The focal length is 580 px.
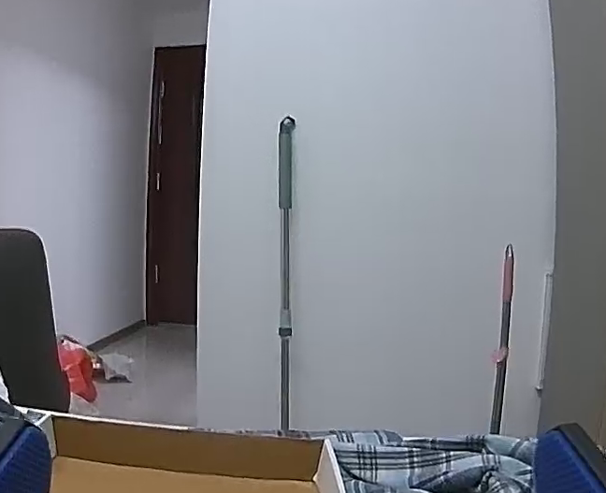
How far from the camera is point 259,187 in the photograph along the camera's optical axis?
1521 mm

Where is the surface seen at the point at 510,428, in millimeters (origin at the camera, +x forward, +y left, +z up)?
(1453, -572, -497)

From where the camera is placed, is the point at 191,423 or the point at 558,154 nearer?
the point at 558,154

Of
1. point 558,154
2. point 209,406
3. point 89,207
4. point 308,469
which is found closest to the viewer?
point 308,469

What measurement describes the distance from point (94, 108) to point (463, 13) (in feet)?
8.83

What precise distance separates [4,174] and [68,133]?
69.6cm

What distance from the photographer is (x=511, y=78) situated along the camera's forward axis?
1419mm

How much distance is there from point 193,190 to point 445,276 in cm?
312.7

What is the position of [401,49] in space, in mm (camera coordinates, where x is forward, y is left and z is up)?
(1457, -264, 526)

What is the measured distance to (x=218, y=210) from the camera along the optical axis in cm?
153.6

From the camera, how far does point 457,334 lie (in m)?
1.47

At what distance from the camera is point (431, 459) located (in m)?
0.46

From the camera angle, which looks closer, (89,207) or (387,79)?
(387,79)

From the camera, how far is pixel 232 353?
1.54 metres

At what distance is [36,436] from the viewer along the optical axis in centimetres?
10.0

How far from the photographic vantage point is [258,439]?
17.78 inches

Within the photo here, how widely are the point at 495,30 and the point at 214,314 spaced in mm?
1089

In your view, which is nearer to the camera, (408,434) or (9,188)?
(408,434)

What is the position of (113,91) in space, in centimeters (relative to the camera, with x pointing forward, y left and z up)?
(368.3, 128.7, 106.6)

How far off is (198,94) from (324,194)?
10.099 feet

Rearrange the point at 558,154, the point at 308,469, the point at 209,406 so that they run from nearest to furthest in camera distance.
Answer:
the point at 308,469
the point at 558,154
the point at 209,406

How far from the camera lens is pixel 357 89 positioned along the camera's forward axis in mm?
1479

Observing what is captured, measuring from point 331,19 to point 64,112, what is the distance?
215.0 cm
